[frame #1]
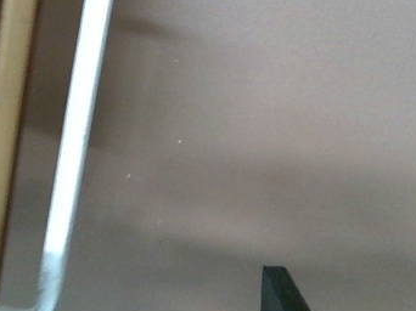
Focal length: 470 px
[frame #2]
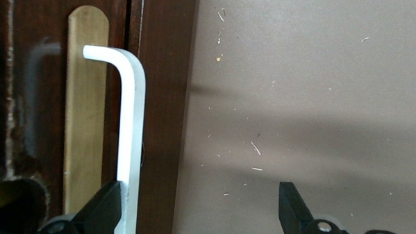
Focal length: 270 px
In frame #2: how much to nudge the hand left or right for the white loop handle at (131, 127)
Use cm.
Left by 3.4 centimeters.
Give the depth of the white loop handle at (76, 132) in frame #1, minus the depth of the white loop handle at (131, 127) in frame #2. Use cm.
3.2 centimeters.
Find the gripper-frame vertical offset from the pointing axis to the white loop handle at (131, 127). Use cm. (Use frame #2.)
Up by 4.4 centimeters.
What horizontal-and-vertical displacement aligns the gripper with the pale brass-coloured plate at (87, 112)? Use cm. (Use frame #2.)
Left by 6.2 centimeters, up by 5.0 centimeters.
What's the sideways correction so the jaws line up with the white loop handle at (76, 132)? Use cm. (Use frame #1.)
Left by 1.8 centimeters.
